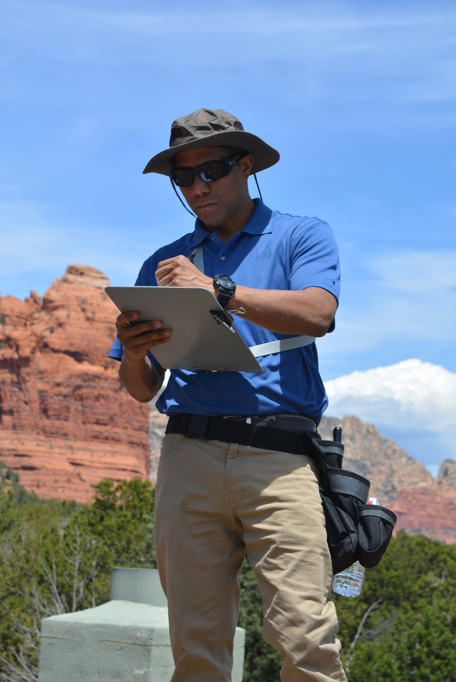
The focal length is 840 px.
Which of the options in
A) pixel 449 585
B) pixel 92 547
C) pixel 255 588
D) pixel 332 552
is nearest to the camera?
pixel 332 552

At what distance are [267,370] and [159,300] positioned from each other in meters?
0.50

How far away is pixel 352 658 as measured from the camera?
1794cm

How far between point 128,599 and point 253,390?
3.31m

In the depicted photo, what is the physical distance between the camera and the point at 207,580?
9.05 ft

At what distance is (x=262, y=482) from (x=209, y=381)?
16.9 inches

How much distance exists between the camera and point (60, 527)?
34575mm

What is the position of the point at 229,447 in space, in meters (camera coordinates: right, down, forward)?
(0.00, 0.35, 2.77)

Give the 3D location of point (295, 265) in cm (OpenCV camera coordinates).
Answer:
(23, -25, 281)

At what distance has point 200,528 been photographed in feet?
9.11

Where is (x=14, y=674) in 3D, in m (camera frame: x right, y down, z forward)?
(-4.73, 7.40, 18.60)

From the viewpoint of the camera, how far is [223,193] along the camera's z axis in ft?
9.72

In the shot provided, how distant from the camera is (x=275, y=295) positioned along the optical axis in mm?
2596

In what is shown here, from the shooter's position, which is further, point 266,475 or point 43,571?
point 43,571

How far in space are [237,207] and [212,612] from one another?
1411mm

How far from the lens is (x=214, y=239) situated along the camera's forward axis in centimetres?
308

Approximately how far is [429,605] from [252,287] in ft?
66.6

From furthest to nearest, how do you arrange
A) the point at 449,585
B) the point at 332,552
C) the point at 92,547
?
the point at 449,585, the point at 92,547, the point at 332,552

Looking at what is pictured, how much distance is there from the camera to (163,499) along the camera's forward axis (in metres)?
2.87

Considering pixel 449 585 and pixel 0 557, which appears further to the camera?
pixel 449 585

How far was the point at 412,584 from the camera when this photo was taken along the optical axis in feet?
95.1

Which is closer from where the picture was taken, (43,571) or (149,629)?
(149,629)

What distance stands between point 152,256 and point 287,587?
1.43 meters
